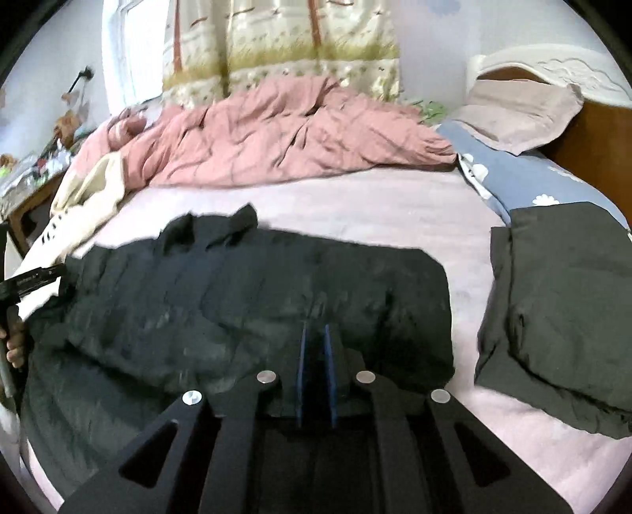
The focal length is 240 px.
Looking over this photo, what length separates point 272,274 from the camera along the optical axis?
213 millimetres

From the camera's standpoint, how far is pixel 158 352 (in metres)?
0.148

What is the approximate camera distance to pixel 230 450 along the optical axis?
4.3cm

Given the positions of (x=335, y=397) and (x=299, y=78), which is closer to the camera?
(x=335, y=397)

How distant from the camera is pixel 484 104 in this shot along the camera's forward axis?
55.7cm

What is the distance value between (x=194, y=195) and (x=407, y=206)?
446 millimetres

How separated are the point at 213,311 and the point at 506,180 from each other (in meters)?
0.521

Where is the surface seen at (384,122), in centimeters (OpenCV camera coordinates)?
(15.1, -30.9, 44.0)

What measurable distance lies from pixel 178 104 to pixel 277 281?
4.062ft

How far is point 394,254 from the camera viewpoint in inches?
8.32

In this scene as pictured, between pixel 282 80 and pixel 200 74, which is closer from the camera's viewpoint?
pixel 282 80

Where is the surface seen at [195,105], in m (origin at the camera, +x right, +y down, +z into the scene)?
(-0.576, -0.776, 0.876)

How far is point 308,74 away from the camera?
835 mm

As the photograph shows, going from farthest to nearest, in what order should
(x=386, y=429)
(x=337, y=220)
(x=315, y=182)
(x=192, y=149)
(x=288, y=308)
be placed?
(x=192, y=149)
(x=315, y=182)
(x=337, y=220)
(x=288, y=308)
(x=386, y=429)

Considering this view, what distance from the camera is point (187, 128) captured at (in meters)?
0.568

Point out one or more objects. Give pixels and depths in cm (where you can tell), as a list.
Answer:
- folded dark grey garment (565, 305)
- pink bed sheet (375, 210): 36.6 cm
- rumpled pink duvet (284, 135): 49.4 cm
- black collared shirt (245, 301): 19.3 cm

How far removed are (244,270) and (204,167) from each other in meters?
0.416

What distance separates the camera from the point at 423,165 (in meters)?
0.456
